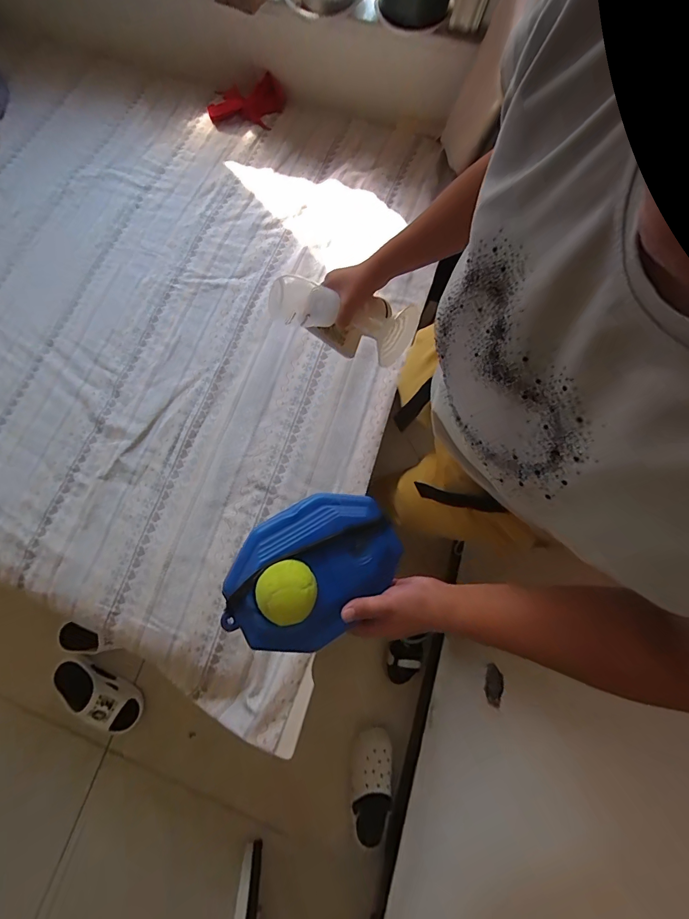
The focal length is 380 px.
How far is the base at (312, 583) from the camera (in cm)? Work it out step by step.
Endpoints: (226, 574), (396, 573)
Actual span ~ 18.4 cm
Apparent span = sqrt((396 - 226)**2 + (574 - 573)**2) = 170 px
Distance from the camera = focal length * actual span / apparent span = 380 * 18.4 / 170 = 41.1 cm
